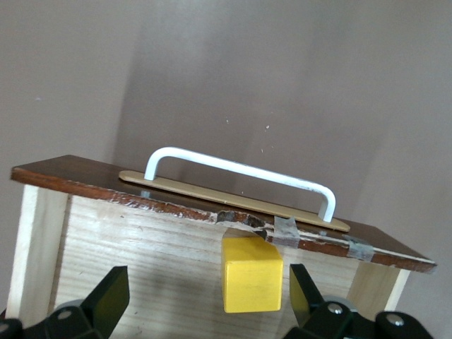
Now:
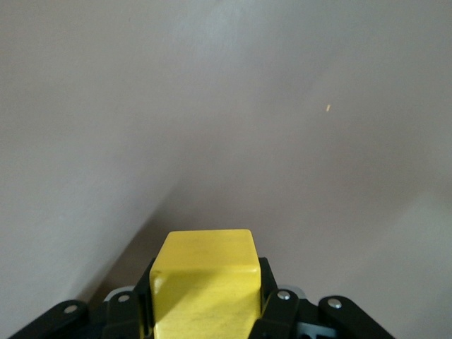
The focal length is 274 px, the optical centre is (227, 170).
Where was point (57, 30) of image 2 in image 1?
out of view
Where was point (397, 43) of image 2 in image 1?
out of view
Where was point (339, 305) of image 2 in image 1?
on the gripper
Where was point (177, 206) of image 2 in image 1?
[154, 41]
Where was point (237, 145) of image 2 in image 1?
out of view
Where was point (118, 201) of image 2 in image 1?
[88, 58]
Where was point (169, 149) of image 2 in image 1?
out of view
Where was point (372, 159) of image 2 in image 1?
out of view
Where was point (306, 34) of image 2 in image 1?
out of view
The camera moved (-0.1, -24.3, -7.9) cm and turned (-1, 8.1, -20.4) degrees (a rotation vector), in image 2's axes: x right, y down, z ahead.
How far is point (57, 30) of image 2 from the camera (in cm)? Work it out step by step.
In image 1: out of view, so can't triangulate
Depth by eye ≈ 31.3 cm
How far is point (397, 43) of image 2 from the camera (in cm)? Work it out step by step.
In image 1: out of view, so can't triangulate
Depth by eye ≈ 36.3 cm
